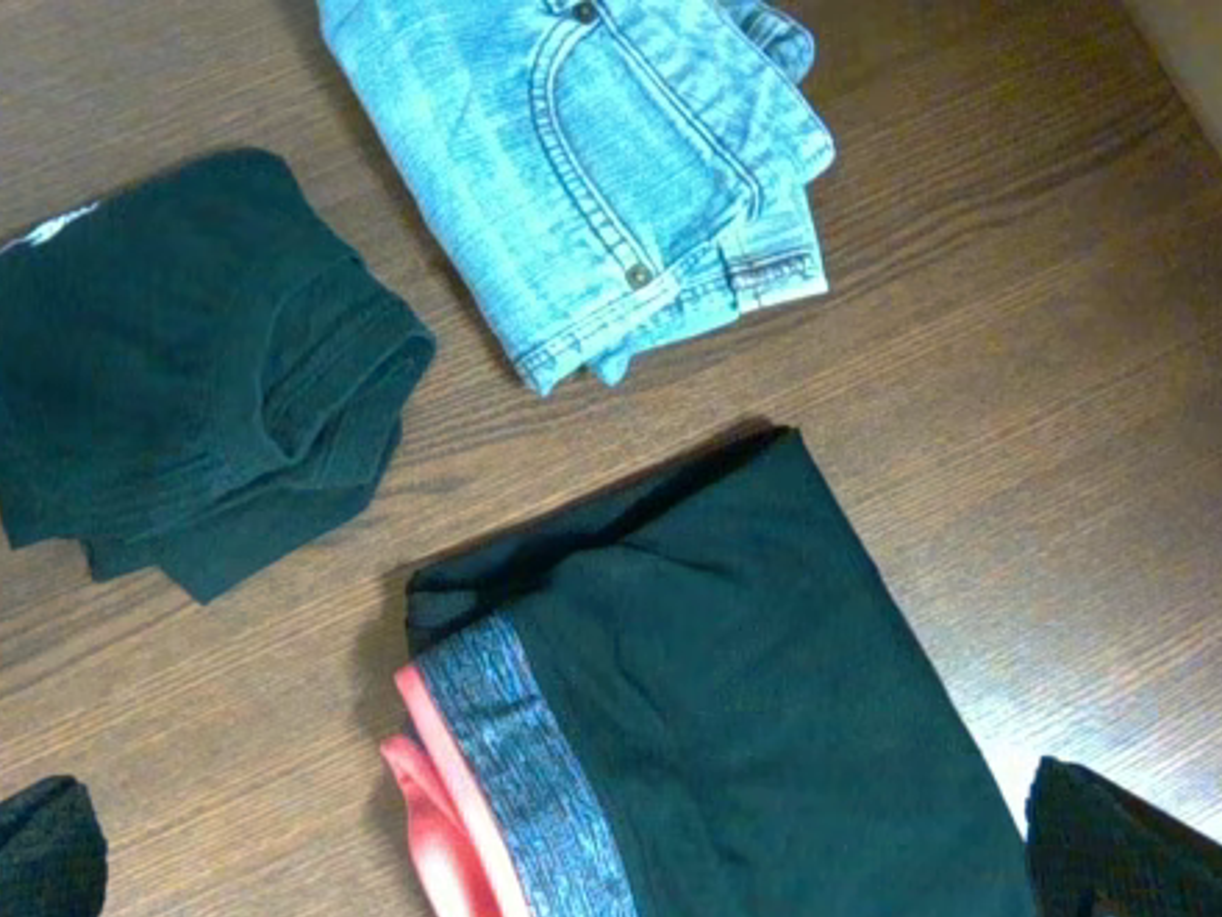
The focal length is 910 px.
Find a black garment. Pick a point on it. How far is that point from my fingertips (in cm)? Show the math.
Where the fingertips would meet: pixel (526, 828), depth ≈ 9.5 cm
Black garment: pixel (187, 351), depth ≈ 33.7 cm
Forward = object depth − fingertip depth = 33.7 − 9.5 = 24.2 cm
Right of the fingertips ≈ -12.7 cm
Down from the fingertips ≈ -8.9 cm
Distance = √(forward² + right² + down²) = √(24.2² + (-12.7)² + (-8.9)²) = 28.7 cm
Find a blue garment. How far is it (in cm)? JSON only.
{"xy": [606, 137], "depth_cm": 35.1}
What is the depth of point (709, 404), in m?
0.376
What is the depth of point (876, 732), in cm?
33.8
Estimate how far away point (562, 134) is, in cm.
35.0
